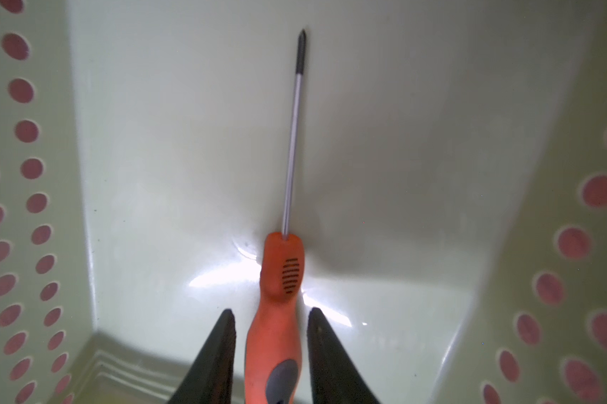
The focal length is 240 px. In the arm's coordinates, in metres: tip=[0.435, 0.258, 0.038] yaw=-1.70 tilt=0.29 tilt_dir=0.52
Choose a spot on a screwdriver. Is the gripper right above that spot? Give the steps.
Screwdriver: at (277, 273)
Spot straight below the gripper: (278, 320)
Offset right in the image ≈ -0.001 m
Offset up in the image ≈ 0.017 m
Image right, in the arm's axes = (cos(yaw), sin(yaw)) = (cos(-1.70), sin(-1.70)) = (-0.129, -0.992)
Image up, in the arm's axes = (-sin(yaw), cos(yaw)) = (0.992, -0.129)
Move = offset right · image right + offset up · image up = -0.001 · (-0.129, -0.992) + 0.017 · (0.992, -0.129) = (0.017, -0.001) m
New position = tip + move = (0.435, 0.258) + (0.017, -0.001) = (0.452, 0.257) m
Distance to move = √(0.017² + (-0.001)²) = 0.017 m
Lined up (within 0.02 m)? 0.017 < 0.02, so yes
